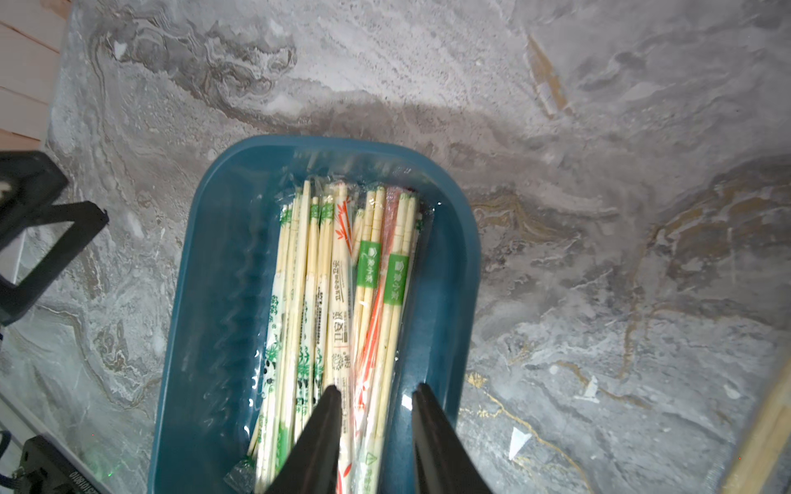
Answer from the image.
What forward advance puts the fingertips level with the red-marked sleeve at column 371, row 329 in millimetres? 68 millimeters
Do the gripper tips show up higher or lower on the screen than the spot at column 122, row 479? higher
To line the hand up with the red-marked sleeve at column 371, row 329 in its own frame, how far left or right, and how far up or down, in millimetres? 7 millimeters to the left and 33 millimeters down
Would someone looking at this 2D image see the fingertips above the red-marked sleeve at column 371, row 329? no
